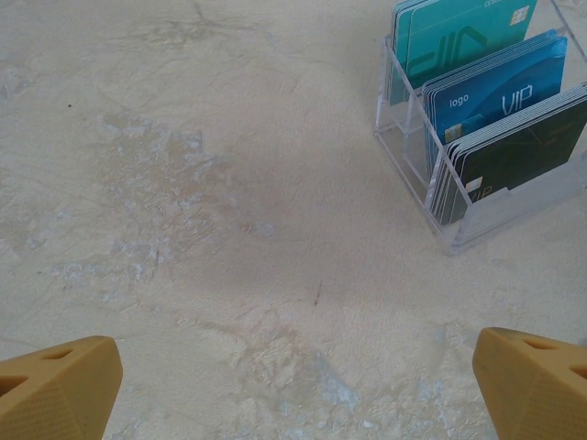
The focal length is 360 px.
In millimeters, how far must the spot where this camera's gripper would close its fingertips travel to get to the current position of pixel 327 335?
119

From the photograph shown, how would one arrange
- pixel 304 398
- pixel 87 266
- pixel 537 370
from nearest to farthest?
pixel 537 370 → pixel 304 398 → pixel 87 266

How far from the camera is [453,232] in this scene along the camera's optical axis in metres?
0.221

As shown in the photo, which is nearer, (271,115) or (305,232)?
(305,232)

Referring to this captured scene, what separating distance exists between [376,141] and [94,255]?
196 millimetres

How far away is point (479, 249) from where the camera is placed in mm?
220

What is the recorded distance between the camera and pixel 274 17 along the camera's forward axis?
0.274m

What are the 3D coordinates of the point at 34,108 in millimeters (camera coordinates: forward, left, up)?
(252, 182, 78)

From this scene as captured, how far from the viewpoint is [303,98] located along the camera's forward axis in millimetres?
252

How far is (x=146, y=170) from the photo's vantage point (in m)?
0.237

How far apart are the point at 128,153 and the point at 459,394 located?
252 mm

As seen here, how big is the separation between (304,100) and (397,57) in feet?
0.258

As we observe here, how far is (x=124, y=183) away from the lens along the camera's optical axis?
0.769 feet

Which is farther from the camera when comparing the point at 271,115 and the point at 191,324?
the point at 271,115

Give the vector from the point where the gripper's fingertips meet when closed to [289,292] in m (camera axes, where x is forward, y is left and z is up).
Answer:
(0.119, 0.001, -0.010)

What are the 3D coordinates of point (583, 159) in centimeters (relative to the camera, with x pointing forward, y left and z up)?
(19.9, -16.6, 3.3)

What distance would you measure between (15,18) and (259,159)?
0.752ft

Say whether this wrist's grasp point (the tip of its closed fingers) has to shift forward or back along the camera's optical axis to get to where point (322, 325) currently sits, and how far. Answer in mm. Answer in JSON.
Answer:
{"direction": "forward", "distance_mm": 114}

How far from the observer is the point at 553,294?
0.211m

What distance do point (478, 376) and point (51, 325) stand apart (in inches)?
8.78

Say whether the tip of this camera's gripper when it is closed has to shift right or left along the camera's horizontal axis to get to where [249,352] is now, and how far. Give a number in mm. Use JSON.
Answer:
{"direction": "left", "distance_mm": 24}

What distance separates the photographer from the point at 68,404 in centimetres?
7.6

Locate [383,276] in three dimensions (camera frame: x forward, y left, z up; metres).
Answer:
(0.215, -0.057, -0.035)

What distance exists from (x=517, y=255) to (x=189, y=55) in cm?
26.3

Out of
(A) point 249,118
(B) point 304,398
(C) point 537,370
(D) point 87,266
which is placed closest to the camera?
(C) point 537,370

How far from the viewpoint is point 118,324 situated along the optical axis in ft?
0.683

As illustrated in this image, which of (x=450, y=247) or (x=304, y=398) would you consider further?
(x=450, y=247)
